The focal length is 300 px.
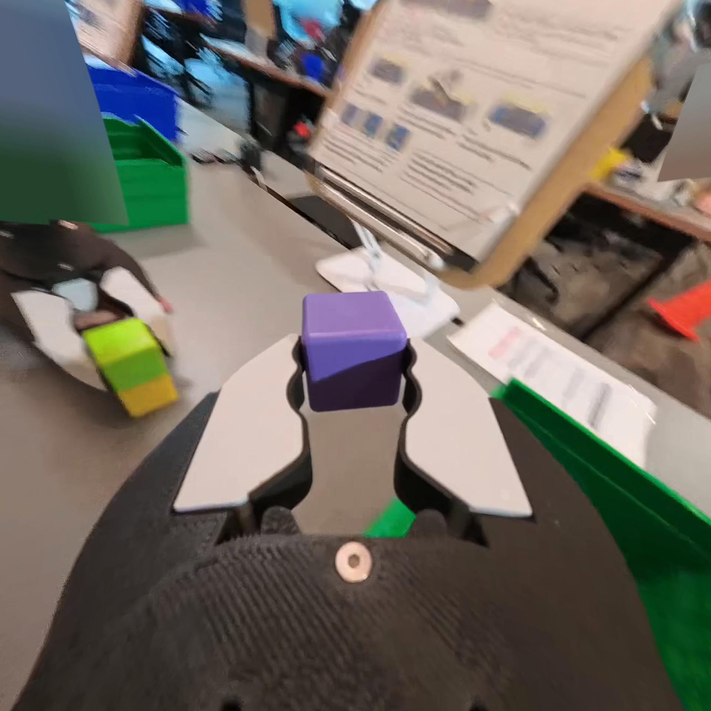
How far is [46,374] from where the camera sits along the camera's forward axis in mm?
298

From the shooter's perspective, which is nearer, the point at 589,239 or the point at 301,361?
the point at 301,361

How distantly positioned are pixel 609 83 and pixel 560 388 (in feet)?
1.16

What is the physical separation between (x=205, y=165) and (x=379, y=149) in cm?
56.9

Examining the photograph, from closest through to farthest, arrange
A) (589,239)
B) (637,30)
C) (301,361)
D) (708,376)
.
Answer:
(301,361) < (637,30) < (589,239) < (708,376)

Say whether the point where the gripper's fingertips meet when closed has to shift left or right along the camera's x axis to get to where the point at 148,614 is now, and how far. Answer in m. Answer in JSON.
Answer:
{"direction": "left", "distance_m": 0.030}

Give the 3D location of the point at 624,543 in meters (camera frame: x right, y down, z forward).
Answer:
(0.246, 0.172, 0.272)

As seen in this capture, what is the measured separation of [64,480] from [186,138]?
0.93m

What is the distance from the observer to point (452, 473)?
70 millimetres

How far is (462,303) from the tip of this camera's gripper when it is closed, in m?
0.46

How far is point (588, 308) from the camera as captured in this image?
7.117 ft

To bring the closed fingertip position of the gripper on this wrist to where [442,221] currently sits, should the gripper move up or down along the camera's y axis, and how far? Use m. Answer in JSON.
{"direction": "up", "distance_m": 0.141}

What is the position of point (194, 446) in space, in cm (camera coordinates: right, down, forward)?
(-4.0, 2.3, 7.5)

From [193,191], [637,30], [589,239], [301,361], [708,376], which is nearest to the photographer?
[301,361]

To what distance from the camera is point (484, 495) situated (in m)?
0.07

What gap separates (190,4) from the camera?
10.033 ft

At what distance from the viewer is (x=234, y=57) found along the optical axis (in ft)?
7.18

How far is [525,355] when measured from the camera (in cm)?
48.3

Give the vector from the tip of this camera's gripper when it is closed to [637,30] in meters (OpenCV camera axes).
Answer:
(0.230, -0.257, 0.097)

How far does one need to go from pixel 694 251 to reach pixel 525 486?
227.80 inches

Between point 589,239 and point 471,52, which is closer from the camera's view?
point 471,52

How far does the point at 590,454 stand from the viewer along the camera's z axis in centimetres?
26.5

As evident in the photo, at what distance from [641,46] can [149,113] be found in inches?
37.12

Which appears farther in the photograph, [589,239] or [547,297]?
[547,297]

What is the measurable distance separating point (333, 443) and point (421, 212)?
0.903 feet

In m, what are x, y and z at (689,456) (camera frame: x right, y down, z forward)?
(0.458, 0.139, 0.409)

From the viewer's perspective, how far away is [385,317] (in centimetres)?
12.4
